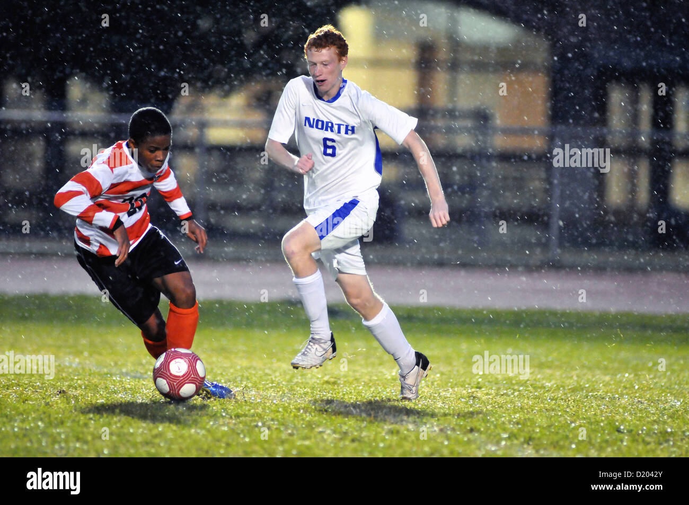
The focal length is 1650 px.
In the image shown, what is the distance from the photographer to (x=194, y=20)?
1086 inches

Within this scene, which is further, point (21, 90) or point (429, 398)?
point (21, 90)

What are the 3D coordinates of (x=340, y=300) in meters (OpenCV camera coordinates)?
(-0.05, 0.57, 19.55)

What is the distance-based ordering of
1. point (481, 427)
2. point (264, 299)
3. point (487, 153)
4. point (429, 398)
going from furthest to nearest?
point (487, 153)
point (264, 299)
point (429, 398)
point (481, 427)

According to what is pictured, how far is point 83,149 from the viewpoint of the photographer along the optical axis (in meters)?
27.4

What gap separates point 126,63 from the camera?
27437 millimetres

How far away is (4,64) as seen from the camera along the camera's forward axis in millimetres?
27859

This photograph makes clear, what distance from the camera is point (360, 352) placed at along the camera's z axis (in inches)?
538

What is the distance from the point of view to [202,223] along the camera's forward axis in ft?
84.5

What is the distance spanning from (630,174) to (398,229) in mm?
4702

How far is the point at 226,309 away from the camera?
17.7m

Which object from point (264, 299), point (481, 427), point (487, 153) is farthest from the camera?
point (487, 153)

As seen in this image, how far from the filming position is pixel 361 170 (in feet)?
29.0

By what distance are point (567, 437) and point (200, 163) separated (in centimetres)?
1930

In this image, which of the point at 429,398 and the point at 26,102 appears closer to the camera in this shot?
the point at 429,398

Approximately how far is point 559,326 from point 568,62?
589 inches

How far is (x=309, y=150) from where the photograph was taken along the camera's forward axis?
8875mm

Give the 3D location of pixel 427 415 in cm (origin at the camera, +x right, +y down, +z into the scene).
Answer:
(42, 82, 833)

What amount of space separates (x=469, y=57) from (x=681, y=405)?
23.9 metres

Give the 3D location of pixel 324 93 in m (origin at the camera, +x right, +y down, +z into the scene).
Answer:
(-0.11, -0.84, 8.67)

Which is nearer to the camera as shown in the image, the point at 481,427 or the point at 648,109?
the point at 481,427

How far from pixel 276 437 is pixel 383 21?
2550 centimetres

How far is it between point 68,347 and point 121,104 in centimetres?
1501
